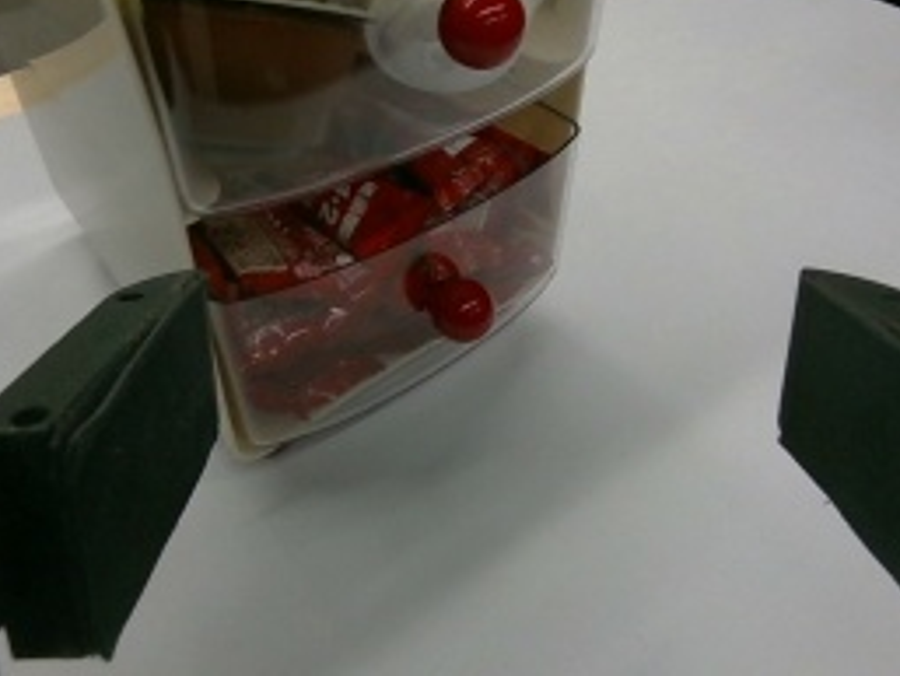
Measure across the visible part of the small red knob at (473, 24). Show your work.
Physical size ≈ 1.6 cm
Edge pixels: (439, 24), (523, 24)
Size in pixels = 523 − 439 = 84 px
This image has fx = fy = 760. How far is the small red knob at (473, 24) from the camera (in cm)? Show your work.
Distance from the camera = focal length × physical size ÷ size in pixels = 760 × 1.6 ÷ 84 = 14.5 cm
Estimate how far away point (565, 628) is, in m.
0.20
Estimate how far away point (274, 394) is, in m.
0.20
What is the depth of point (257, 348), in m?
0.19
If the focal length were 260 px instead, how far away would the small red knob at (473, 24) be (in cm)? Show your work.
Distance from the camera = focal length × physical size ÷ size in pixels = 260 × 1.6 ÷ 84 = 5.0 cm
